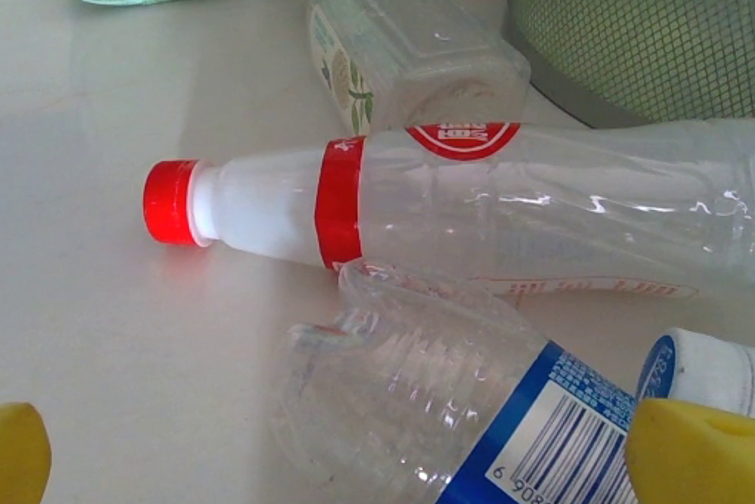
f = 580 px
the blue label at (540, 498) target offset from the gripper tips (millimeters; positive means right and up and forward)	[+36, -17, +1]
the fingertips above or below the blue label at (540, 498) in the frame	above
